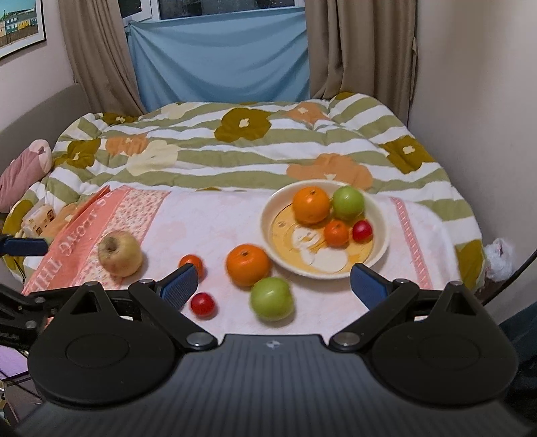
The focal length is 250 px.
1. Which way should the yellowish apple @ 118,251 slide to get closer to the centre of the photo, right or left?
Right
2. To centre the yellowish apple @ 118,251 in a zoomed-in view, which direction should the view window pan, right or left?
Left
